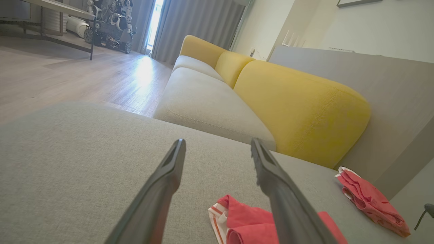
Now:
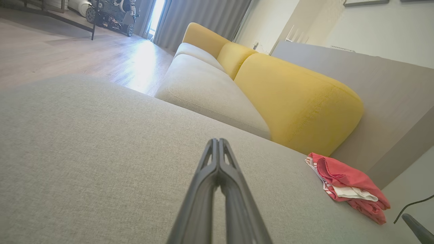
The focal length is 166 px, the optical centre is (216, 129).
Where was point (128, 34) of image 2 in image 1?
[126, 51]
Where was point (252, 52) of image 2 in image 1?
[250, 60]
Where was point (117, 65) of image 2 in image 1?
[117, 83]
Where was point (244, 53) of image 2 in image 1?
[242, 61]
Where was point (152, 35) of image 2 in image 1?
[149, 50]
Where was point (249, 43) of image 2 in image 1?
[245, 50]
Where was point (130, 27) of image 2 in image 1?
[128, 45]
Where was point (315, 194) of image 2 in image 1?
[332, 212]
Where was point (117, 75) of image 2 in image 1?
[116, 93]
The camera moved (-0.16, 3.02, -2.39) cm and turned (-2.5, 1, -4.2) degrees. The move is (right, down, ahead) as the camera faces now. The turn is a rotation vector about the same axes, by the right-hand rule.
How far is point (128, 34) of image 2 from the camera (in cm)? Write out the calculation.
Match in image 1: (126, 51)
Lens distortion: small
With the camera's turn undone = (126, 51) rotated by (2.5, -1, 4.2) degrees = (127, 34)
Disparity in x = 127 − 128 = -1 px, too small to triangulate
Depth ≈ 274.4 cm
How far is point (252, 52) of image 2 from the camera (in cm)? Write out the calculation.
Match in image 1: (250, 60)
Lens distortion: small
With the camera's turn undone = (250, 60) rotated by (2.5, -1, 4.2) degrees = (253, 54)
Disparity in y = 54 − 52 = 2 px, too small to triangulate
Depth ≈ 167.8 cm
